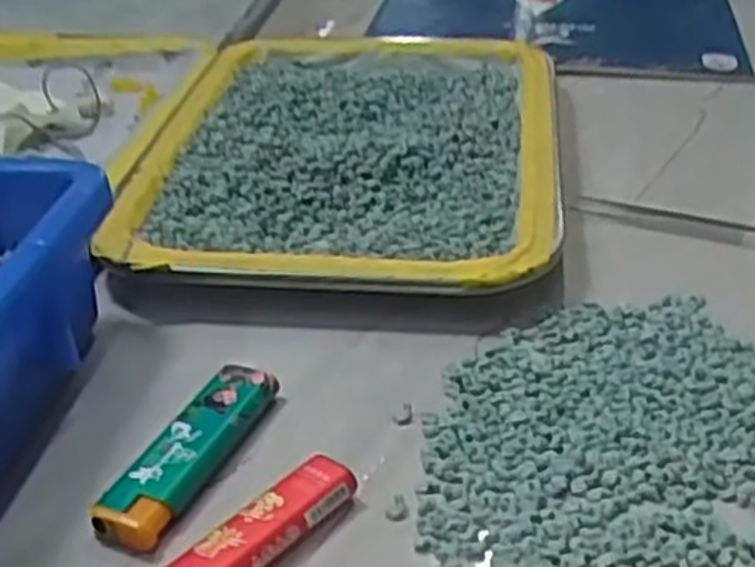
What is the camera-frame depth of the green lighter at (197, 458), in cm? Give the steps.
Opposite edges: (255, 368), (110, 543)
Real span across the view ≈ 7.3 cm
Span in pixels = sqrt((255 - 110)^2 + (543 - 368)^2) = 227 px
Focal length ≈ 1020 px
Depth = focal length * real span / span in pixels = 1020 * 7.3 / 227 = 32.8 cm
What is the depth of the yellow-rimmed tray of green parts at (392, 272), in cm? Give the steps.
Opposite edges: (94, 233), (564, 233)
Real span across the view ≈ 23.5 cm
Span in pixels = 564 - 94 = 470 px
Depth = focal length * real span / span in pixels = 1020 * 23.5 / 470 = 51.0 cm
